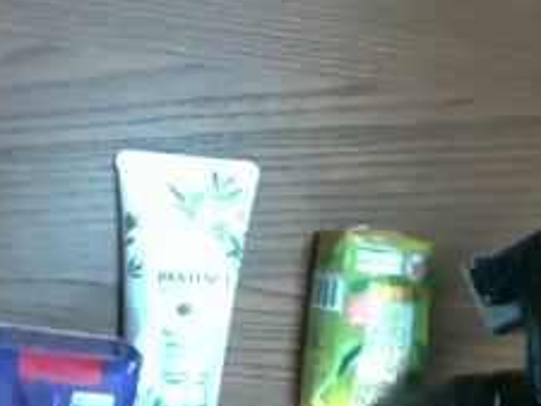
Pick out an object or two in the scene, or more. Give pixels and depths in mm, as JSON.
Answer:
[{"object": "white tube", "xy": [179, 359], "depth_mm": 380}]

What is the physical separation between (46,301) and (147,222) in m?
0.07

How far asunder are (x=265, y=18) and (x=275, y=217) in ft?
0.38

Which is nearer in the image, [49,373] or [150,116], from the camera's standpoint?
[49,373]

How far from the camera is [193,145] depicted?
0.43m

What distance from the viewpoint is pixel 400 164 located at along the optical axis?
47.3 centimetres

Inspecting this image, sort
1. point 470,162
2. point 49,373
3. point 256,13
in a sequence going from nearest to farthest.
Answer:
point 49,373
point 256,13
point 470,162

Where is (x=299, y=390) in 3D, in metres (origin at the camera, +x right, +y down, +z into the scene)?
(0.016, 0.106, 0.440)

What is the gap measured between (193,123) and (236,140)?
0.03 m

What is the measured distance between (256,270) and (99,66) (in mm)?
141

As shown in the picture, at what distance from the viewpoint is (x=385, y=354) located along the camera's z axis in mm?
420

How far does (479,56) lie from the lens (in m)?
0.50

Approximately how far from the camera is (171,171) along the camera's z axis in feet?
1.36

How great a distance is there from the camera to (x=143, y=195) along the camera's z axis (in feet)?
1.33

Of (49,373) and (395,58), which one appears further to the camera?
(395,58)

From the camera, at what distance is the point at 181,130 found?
43.0 centimetres

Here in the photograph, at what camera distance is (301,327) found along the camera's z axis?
17.49 inches

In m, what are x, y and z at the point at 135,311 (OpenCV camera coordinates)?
(-0.068, 0.054, 0.391)
